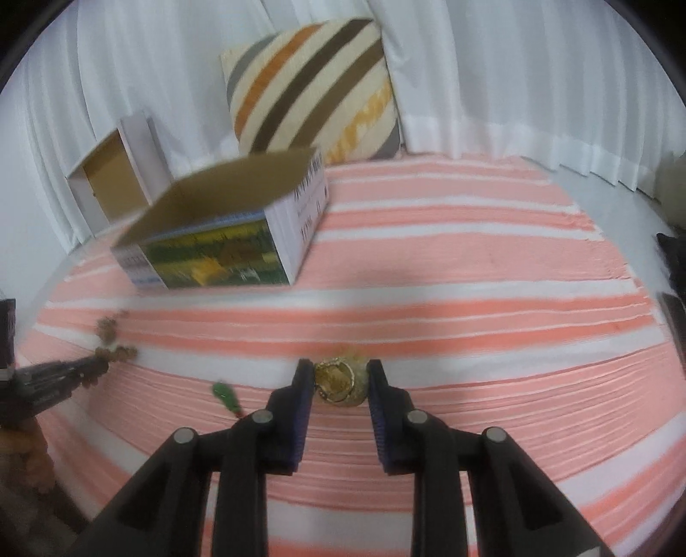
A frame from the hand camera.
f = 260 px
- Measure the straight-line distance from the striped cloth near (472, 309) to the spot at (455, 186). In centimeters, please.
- About 26 cm.
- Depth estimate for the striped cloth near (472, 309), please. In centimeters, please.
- About 20 cm.
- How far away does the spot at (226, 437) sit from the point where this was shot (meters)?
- About 0.07 m.
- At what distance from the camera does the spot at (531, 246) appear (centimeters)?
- About 25 cm.
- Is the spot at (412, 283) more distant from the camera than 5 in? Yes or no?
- Yes.
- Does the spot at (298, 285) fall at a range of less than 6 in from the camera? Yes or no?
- No.
